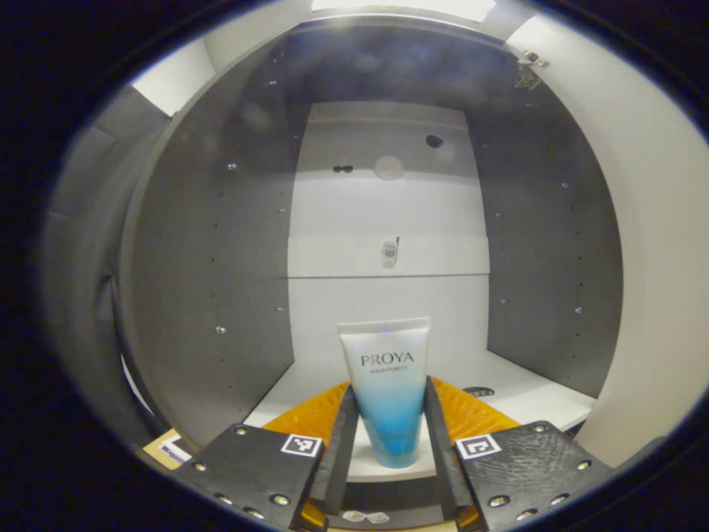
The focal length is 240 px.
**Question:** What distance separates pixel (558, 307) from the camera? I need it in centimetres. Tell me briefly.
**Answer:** The camera is separated from pixel (558, 307) by 21.8 cm.

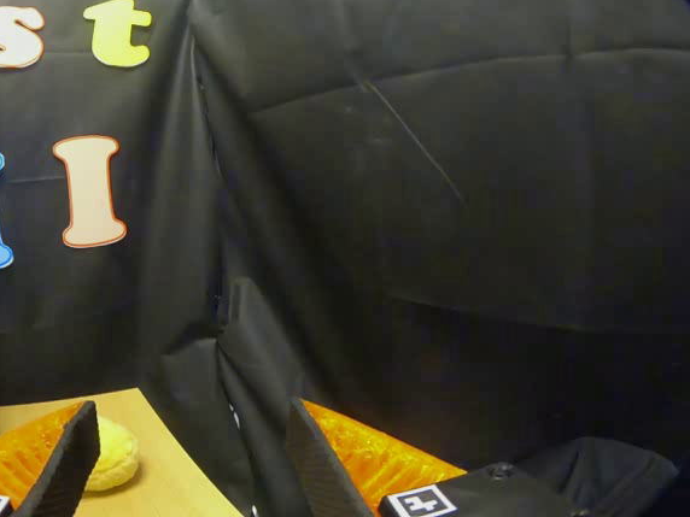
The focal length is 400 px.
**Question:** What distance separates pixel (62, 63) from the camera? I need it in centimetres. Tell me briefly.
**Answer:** The camera is separated from pixel (62, 63) by 63.5 cm.

